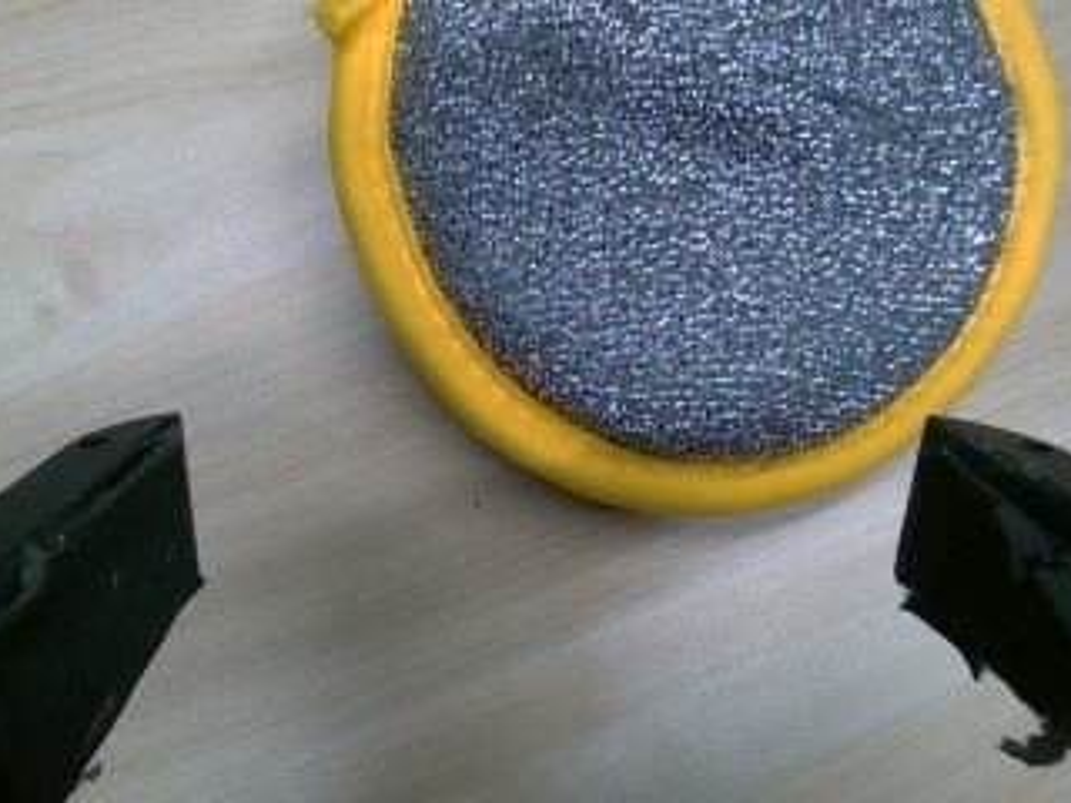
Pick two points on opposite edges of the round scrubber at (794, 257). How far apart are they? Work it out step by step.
Real size ≈ 12.0 cm
Edge pixels: (359, 257), (1042, 257)
Size in pixels = 1042 − 359 = 683 px
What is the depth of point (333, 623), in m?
0.125
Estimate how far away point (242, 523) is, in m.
0.126
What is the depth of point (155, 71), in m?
0.134
